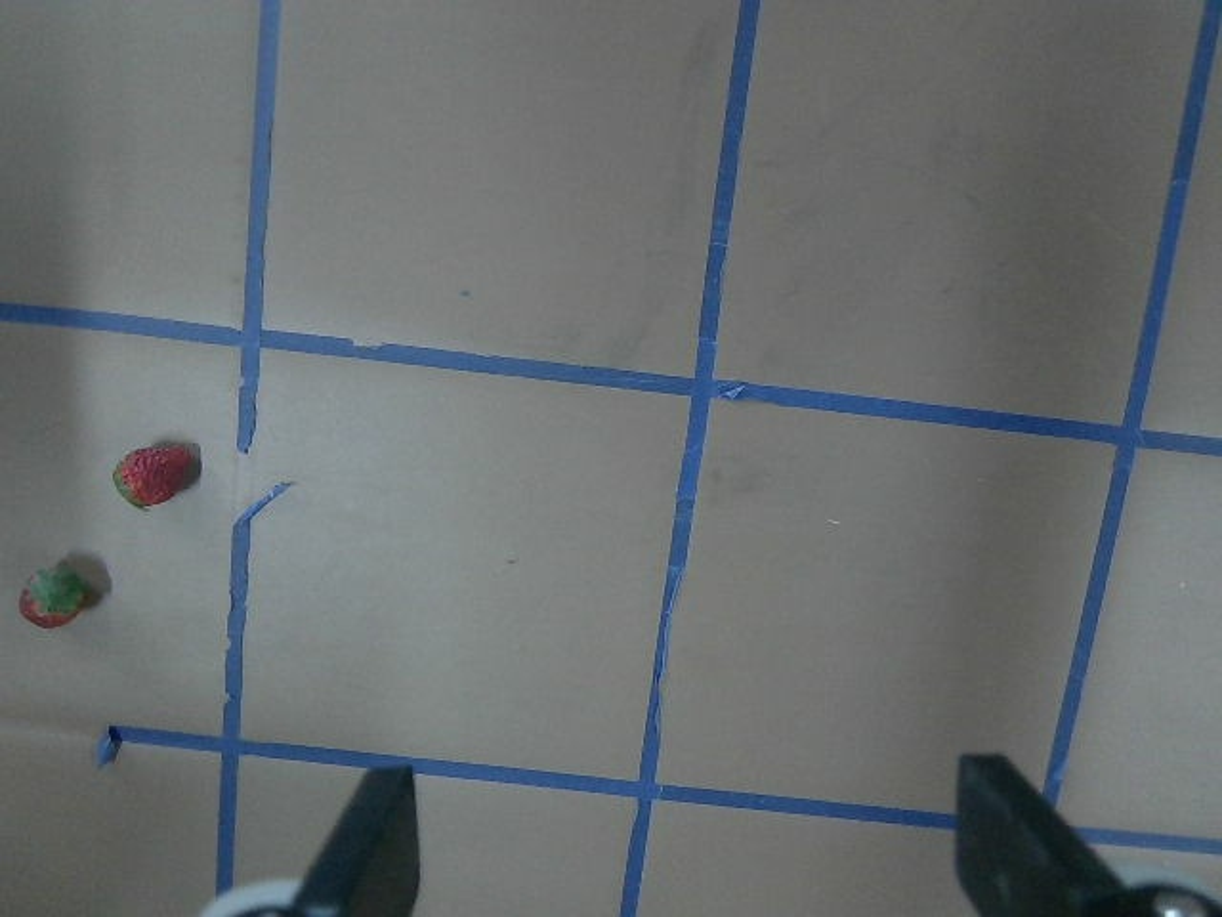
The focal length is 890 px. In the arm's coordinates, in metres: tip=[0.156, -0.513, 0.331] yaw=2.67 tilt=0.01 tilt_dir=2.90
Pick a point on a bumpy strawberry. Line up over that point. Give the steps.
Bumpy strawberry: pixel (155, 472)
Where the gripper would land: (637, 504)
Gap right in the picture ≈ -0.253 m
Gap up in the picture ≈ 0.026 m
Picture right, in the arm's axes = (cos(yaw), sin(yaw)) = (cos(2.67), sin(2.67)) = (-0.891, 0.454)
Picture up, in the arm's axes = (-sin(yaw), cos(yaw)) = (-0.454, -0.891)
Move = gap right × picture right + gap up × picture up = -0.253 × (-0.891, 0.454) + 0.026 × (-0.454, -0.891) = (0.214, -0.138) m
New position = tip + move = (0.156, -0.513) + (0.214, -0.138) = (0.370, -0.651) m
Length of the move = √(0.214² + (-0.138)²) = 0.255 m
Lined up already (within 0.02 m)? 0.255 ≥ 0.02, so no
